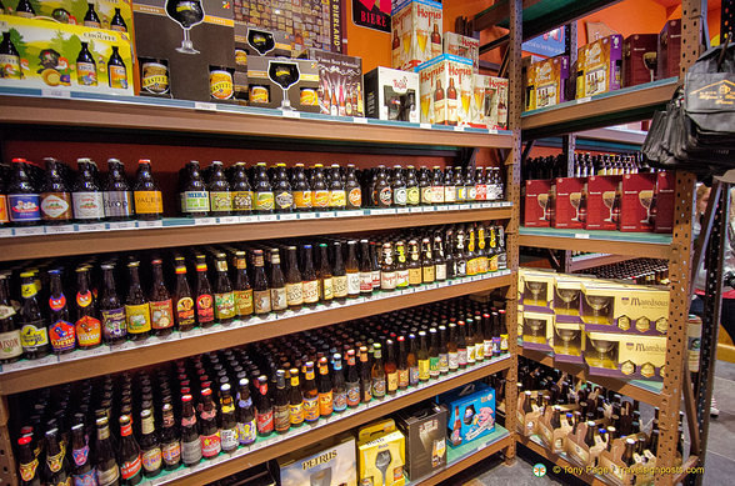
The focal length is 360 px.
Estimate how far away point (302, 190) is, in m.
1.84
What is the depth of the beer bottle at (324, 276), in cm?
195.5
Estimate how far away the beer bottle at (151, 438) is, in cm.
153.8
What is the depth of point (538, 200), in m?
2.60
